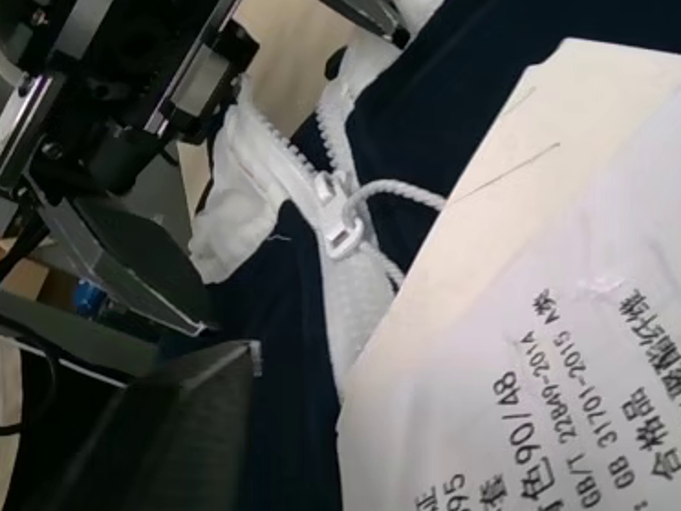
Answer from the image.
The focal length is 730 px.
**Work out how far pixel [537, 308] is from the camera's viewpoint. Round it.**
11 centimetres

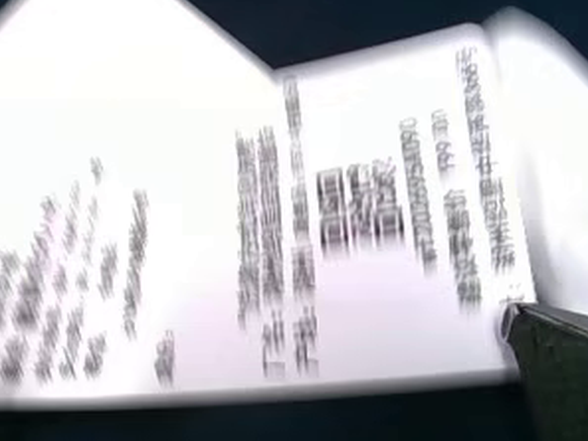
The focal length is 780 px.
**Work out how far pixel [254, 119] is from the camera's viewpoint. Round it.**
13 centimetres

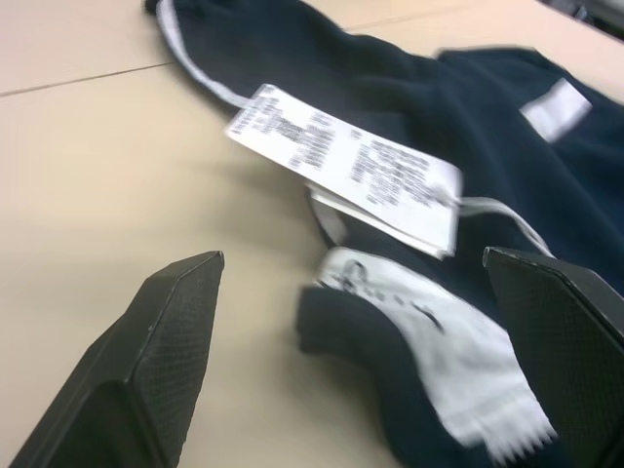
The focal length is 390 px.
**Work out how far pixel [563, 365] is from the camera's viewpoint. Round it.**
7 centimetres

